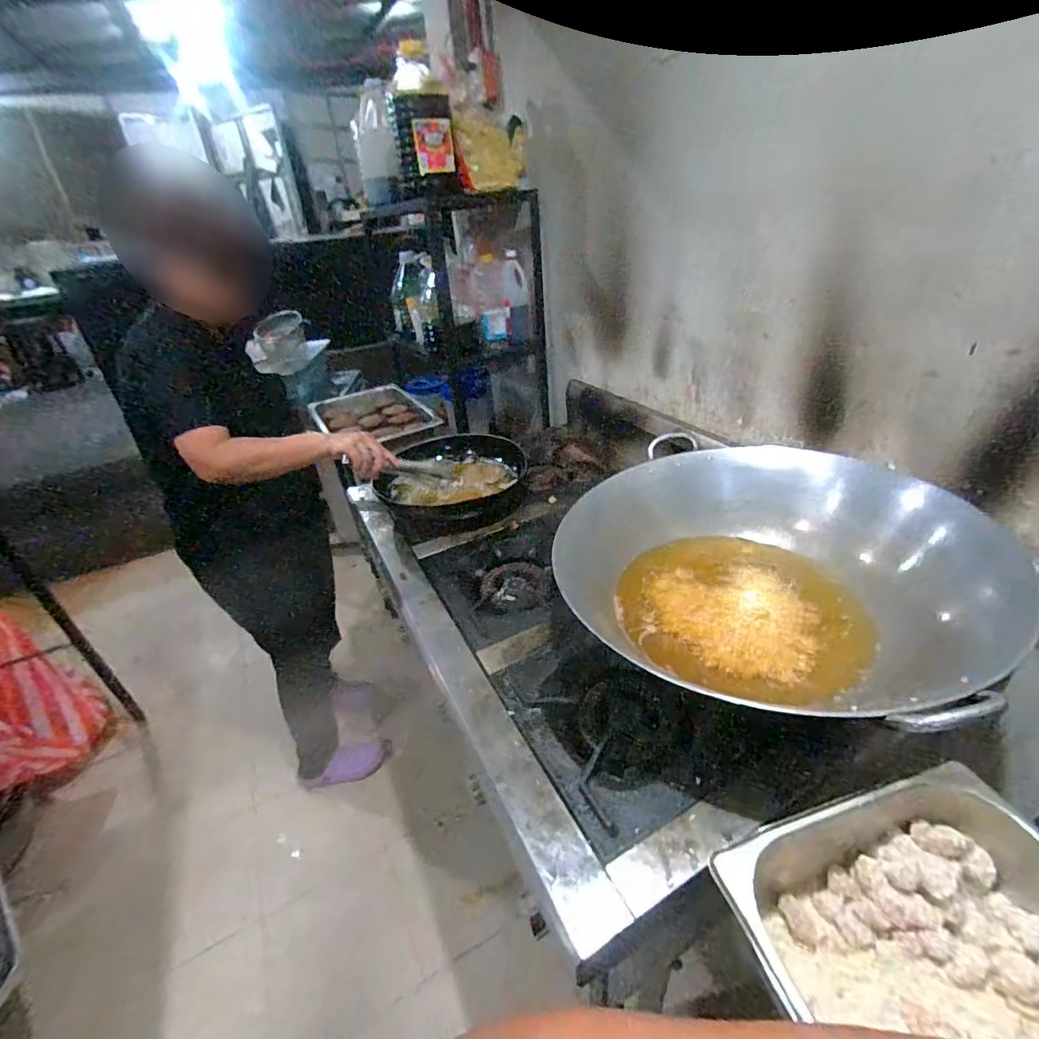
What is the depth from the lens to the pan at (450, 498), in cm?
120.7
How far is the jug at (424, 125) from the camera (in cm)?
120.5
